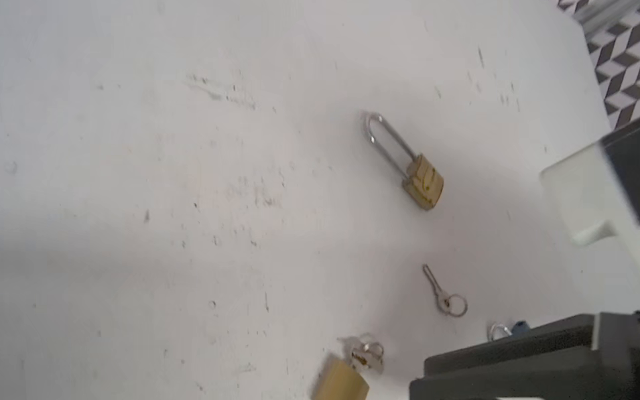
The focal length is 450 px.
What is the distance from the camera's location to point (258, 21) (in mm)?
292

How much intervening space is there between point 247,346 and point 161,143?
0.323 ft

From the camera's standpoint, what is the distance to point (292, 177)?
0.262 meters

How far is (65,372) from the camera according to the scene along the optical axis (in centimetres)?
15.1

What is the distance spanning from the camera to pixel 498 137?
44.5 cm

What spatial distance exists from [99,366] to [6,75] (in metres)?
0.115

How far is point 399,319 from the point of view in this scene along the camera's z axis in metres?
0.273

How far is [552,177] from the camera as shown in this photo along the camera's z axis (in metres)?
0.175

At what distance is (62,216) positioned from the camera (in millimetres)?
174

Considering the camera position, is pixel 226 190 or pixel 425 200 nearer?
pixel 226 190

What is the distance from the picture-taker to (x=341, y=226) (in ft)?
0.891

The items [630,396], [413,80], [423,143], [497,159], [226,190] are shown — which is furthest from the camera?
[497,159]

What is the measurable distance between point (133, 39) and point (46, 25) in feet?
0.126

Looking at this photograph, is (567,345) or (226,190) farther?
(226,190)

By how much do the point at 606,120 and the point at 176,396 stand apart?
2.215 ft

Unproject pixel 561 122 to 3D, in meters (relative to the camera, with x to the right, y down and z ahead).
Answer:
(0.272, -0.076, 0.553)

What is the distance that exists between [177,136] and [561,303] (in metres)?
0.361

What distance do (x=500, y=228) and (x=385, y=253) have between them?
0.150 m

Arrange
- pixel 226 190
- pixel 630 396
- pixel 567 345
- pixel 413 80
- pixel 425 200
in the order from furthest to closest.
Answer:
1. pixel 413 80
2. pixel 425 200
3. pixel 226 190
4. pixel 567 345
5. pixel 630 396

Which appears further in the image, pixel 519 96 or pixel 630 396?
pixel 519 96

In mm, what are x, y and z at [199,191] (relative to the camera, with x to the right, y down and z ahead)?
(-58, -2, 219)

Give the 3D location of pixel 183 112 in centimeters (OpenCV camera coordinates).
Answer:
(-6.8, -3.9, 23.1)

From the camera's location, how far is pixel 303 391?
0.212m
